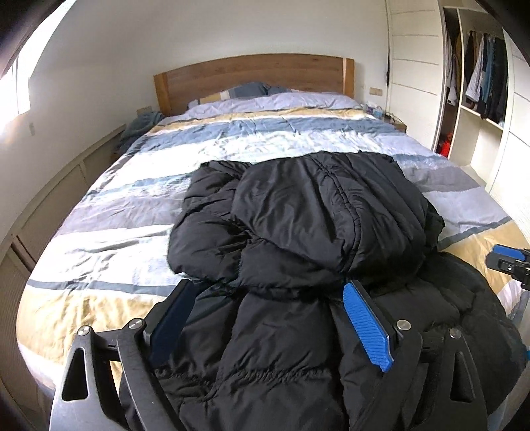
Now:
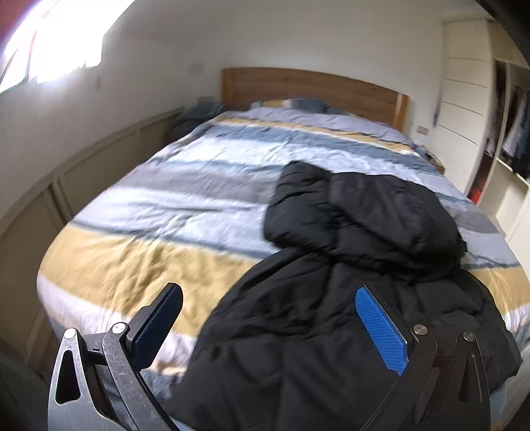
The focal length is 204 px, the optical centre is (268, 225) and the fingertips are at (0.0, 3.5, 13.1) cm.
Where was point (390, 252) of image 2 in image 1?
[313, 273]
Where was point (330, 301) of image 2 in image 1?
[229, 354]
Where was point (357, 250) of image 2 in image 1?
[263, 279]
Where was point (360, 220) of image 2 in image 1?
[264, 235]
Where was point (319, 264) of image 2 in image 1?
[222, 300]
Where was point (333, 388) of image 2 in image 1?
out of view
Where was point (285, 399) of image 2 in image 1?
out of view
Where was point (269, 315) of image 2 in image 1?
[164, 373]
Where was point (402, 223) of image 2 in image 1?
[328, 228]
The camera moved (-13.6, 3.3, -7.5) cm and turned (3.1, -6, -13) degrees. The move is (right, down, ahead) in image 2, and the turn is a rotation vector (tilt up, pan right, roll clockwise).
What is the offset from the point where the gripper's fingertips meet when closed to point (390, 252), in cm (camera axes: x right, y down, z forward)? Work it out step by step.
Match in image 1: (313, 273)
Lens distortion: too large to triangulate
Depth ≈ 27.9 cm
Right of the camera ≈ 19.2 cm
Down from the camera ≈ 4.3 cm
Offset = (right, down, depth) - fingertips = (19.2, 4.3, 27.9) - (0.0, 3.5, 13.1) = (19.2, 0.8, 14.8) cm
Would closing now pinch that exact spot? no
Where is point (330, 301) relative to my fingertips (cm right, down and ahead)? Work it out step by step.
Match in image 1: (229, 354)
Lens distortion: too large to triangulate
Depth ≈ 25.0 cm
Right of the camera ≈ 8.3 cm
Down from the camera ≈ 10.2 cm
Offset = (right, down, depth) - fingertips = (8.3, 10.2, 25.0) - (0.0, 3.5, 13.1) = (8.3, 6.7, 11.9) cm
Would closing now pinch that exact spot? no
